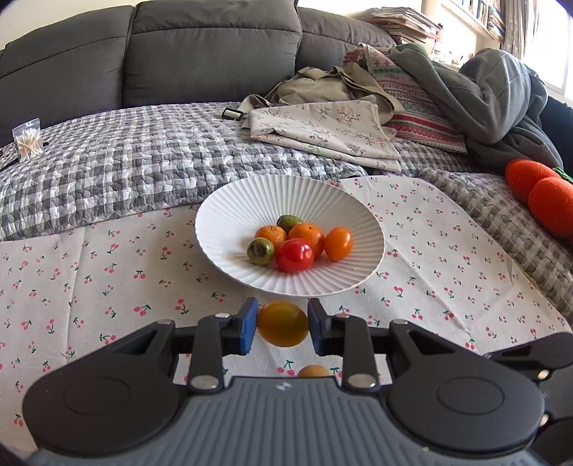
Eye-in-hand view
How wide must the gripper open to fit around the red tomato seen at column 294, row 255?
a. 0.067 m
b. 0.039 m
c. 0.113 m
b. 0.039 m
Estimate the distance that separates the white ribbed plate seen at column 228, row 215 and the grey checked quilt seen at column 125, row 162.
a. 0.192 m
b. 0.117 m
a. 0.192 m
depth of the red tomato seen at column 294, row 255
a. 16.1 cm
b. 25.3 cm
b. 25.3 cm
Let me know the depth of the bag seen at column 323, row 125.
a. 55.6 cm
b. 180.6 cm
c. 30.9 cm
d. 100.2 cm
a. 55.6 cm
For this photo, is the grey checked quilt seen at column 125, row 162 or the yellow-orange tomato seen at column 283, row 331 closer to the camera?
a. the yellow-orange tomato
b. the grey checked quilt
a. the yellow-orange tomato
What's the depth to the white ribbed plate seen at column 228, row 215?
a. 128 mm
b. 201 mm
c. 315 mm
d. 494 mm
c. 315 mm
